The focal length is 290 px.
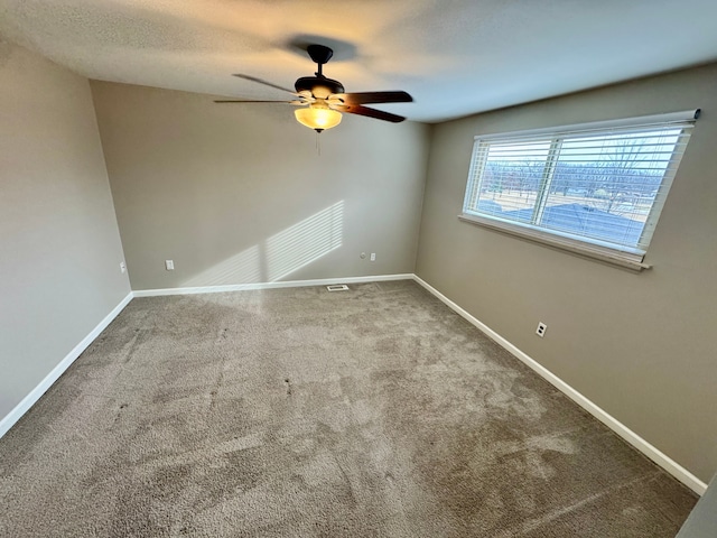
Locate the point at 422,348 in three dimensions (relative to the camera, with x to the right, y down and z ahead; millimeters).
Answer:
(599, 735, 2682)

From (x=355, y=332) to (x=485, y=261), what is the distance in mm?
1524

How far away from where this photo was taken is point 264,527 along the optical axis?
127 centimetres

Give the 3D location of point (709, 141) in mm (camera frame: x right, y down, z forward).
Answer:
(1800, -652, 1478)

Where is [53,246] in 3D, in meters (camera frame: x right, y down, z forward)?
(-2.22, -0.17, 2.10)

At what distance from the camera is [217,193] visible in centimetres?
326

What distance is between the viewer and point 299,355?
2.46 meters

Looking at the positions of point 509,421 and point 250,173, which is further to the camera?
point 250,173

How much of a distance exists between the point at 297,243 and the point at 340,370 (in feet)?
6.35

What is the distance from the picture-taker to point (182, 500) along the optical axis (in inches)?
53.4

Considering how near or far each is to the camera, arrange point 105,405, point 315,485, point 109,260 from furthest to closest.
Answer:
point 109,260, point 105,405, point 315,485

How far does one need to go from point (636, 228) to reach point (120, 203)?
441cm

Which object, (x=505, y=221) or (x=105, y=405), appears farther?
(x=505, y=221)

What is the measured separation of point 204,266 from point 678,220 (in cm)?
410

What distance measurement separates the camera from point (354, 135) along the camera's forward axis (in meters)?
3.54

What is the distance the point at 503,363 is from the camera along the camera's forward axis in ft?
8.27

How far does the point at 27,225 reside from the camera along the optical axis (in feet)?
6.15

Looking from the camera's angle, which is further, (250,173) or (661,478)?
(250,173)

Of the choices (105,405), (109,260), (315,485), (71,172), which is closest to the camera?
(315,485)

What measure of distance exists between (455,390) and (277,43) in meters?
2.54

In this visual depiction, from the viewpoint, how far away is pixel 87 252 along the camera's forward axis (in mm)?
2506

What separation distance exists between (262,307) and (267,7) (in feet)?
8.68

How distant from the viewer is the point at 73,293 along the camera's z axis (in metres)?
2.31
